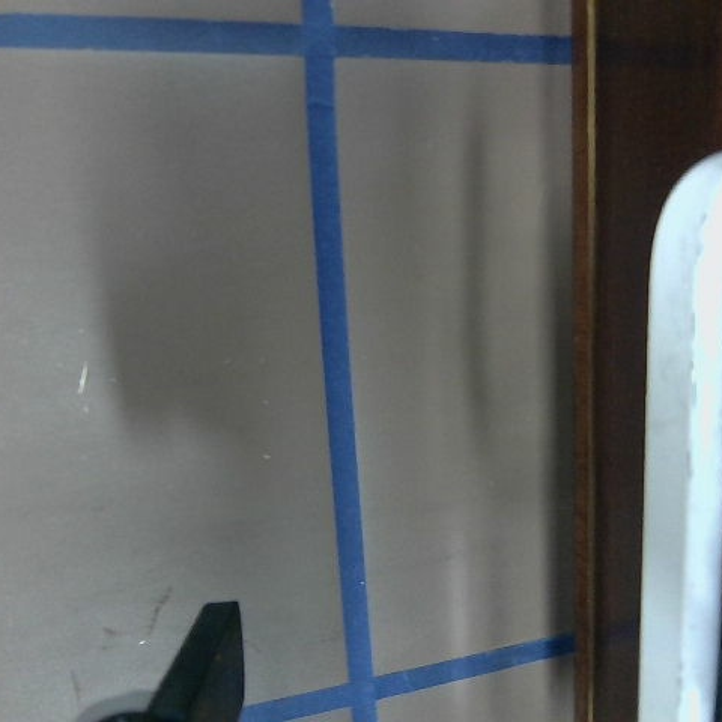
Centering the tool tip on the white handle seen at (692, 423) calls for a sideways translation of 0.046 metres right.
